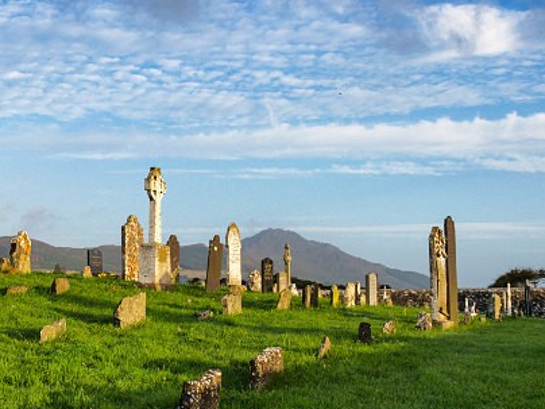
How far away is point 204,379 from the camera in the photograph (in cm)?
1025

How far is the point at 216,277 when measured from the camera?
26.4 m

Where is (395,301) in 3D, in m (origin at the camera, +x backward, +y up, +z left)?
(-38.99, -4.49, -5.40)

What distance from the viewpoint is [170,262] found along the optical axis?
2783 cm

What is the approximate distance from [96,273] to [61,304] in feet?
41.0

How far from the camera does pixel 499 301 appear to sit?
35330 mm

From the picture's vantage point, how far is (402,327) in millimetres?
22139

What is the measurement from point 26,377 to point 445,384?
6698 millimetres

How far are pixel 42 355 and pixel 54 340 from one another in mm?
1193

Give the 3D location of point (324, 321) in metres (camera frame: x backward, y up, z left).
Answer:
(-20.84, -2.95, -1.18)

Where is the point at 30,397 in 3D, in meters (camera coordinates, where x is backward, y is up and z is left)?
(-10.07, -2.52, 3.14)

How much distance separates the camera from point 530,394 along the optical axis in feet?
42.7

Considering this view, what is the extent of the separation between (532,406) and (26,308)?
31.6 ft

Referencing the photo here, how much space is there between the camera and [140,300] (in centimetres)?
1677

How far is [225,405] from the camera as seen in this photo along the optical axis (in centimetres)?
1088

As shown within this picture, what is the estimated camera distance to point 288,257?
97.1ft

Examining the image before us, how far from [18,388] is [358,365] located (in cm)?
640
